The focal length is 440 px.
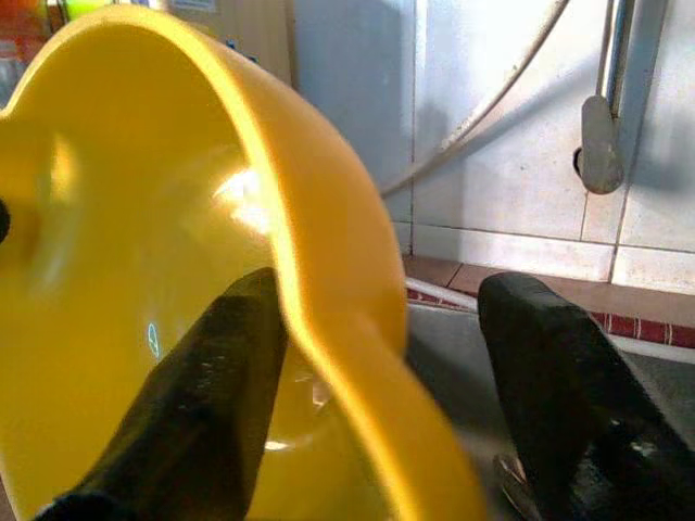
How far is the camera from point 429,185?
0.45 meters

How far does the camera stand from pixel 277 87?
0.250 ft

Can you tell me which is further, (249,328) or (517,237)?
(517,237)

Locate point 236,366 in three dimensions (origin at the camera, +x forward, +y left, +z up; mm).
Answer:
(63, 16, -16)

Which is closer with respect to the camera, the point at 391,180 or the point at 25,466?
the point at 25,466

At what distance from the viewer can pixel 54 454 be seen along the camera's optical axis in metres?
0.14

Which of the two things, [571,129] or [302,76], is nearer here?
[571,129]

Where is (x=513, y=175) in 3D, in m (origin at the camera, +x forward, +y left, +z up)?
(0.410, -0.158, 0.075)

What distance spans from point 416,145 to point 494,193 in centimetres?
9.1

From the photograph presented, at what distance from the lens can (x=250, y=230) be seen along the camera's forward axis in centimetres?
14.3

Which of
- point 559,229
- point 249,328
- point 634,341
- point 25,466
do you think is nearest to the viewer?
point 249,328

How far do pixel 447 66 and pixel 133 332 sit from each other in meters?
0.36

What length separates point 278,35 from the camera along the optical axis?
416 millimetres

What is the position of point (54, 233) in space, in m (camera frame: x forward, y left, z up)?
(0.138, 0.093, 0.007)

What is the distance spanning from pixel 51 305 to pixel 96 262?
20 millimetres

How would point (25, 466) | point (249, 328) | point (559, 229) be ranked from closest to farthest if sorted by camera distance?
point (249, 328) → point (25, 466) → point (559, 229)

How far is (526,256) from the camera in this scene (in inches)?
16.90

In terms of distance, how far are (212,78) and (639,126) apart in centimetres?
39.5

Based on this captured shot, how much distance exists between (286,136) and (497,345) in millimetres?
59

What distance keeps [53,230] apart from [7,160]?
0.094 ft

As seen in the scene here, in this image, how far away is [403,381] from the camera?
6.2 cm

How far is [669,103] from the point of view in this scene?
0.34m

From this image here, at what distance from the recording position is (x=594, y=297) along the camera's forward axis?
0.38 meters
